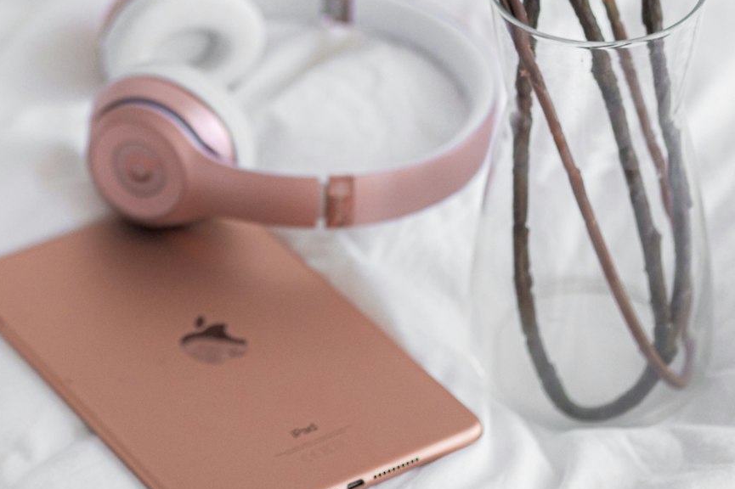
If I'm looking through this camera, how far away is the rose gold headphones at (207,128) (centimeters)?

96.1 centimeters

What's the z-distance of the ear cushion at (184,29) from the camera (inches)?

42.3 inches

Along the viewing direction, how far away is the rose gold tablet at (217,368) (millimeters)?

902 millimeters

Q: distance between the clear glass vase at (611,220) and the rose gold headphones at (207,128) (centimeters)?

21.9 centimeters

